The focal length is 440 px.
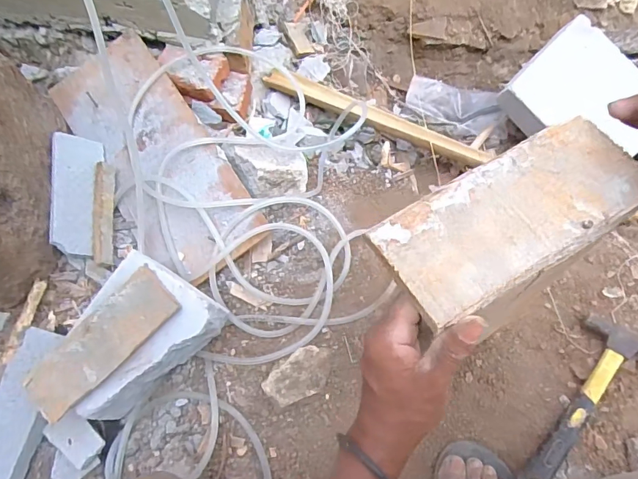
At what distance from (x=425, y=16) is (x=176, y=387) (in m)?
0.869

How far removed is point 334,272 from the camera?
2.210 ft

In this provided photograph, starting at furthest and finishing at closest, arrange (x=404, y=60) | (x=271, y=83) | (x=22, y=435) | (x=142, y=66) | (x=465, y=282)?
(x=404, y=60) > (x=271, y=83) > (x=142, y=66) > (x=22, y=435) > (x=465, y=282)

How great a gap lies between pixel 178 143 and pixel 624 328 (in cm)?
70.0

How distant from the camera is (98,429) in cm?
58.2

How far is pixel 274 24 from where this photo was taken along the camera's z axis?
941 mm

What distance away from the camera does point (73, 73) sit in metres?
0.767

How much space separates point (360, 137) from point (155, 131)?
0.414m

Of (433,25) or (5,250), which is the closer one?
(5,250)

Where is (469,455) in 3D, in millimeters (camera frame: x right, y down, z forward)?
(184, 265, 545)

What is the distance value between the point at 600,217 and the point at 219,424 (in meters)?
0.500

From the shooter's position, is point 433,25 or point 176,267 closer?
point 176,267

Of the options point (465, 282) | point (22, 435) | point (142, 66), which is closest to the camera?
point (465, 282)

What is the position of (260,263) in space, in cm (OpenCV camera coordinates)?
(-9.0, 3.7, 68.5)

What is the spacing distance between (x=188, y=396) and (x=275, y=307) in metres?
0.169

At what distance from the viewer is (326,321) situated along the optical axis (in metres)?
0.638

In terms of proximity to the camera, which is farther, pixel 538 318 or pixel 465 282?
pixel 538 318

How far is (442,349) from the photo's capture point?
0.298 meters

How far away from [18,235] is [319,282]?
41.8 cm

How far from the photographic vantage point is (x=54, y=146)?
2.207 ft

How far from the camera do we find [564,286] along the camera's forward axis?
0.647m

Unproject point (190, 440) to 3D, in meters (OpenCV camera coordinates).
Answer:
(-0.167, 0.261, 0.577)

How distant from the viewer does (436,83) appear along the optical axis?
3.238ft
